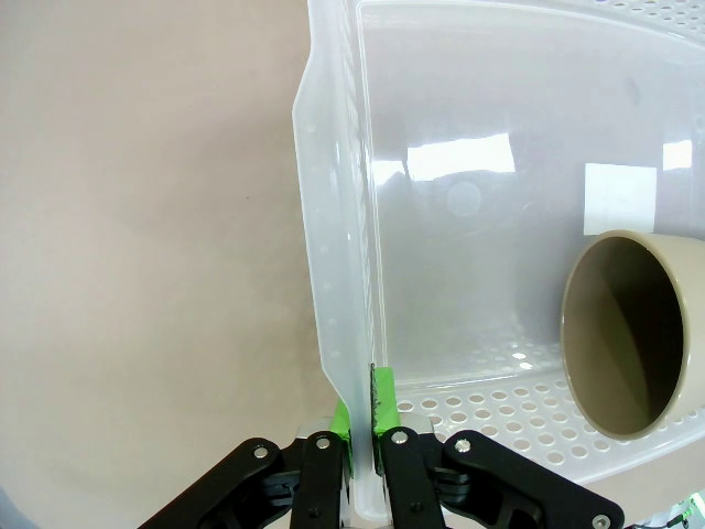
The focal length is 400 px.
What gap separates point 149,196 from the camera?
0.177m

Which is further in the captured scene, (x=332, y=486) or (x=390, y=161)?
(x=390, y=161)

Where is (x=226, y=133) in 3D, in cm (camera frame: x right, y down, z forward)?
(-5.7, -6.2, 16.8)

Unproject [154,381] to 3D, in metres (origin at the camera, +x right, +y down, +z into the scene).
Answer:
(-0.115, 0.065, 0.208)

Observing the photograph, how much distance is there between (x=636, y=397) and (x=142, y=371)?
0.264 meters

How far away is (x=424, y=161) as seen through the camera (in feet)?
0.546

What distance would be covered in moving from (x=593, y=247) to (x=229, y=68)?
18.4 centimetres

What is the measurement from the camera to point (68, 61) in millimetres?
155

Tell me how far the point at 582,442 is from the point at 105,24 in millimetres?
305

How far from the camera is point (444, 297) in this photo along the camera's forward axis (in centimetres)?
18.4

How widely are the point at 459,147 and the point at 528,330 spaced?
0.097m

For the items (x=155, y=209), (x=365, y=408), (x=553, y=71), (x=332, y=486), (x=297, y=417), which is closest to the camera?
(x=332, y=486)

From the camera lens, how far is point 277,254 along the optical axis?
18.4 cm

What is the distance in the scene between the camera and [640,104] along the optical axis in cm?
14.9

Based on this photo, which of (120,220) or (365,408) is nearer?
(365,408)

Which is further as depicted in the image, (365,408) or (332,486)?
(365,408)

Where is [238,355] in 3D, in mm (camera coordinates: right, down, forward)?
(-59, 44, 200)

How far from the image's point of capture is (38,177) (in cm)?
17.5

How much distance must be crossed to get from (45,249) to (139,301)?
7.3 cm

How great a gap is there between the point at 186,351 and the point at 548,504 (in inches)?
7.34

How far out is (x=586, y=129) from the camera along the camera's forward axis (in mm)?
156

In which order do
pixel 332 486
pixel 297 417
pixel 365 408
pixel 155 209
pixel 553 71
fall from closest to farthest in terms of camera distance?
pixel 332 486 → pixel 365 408 → pixel 553 71 → pixel 155 209 → pixel 297 417

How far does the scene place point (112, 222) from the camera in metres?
0.181
